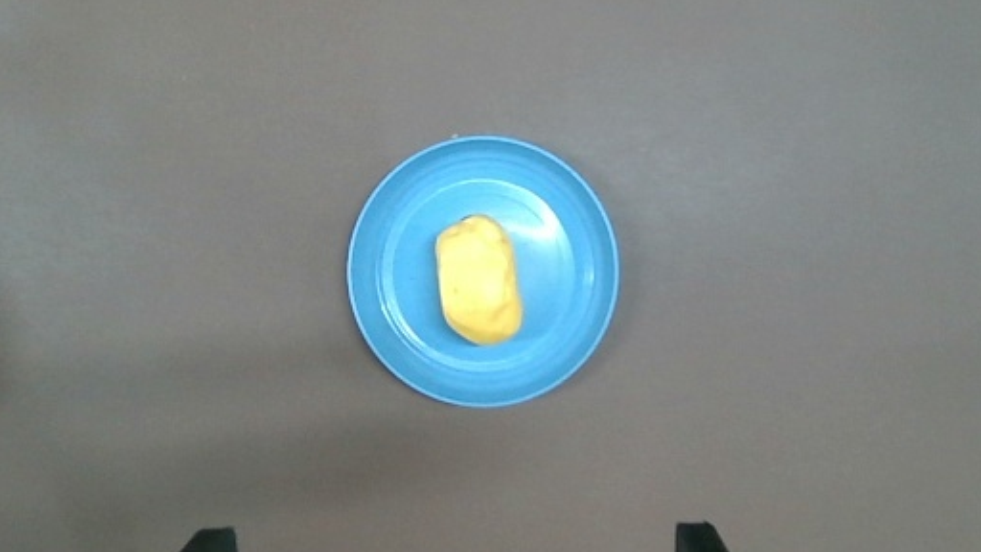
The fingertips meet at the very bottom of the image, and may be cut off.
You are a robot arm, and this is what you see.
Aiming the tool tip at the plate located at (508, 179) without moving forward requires 2 cm to the right and 8 cm up.
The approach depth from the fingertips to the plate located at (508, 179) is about 40 cm.
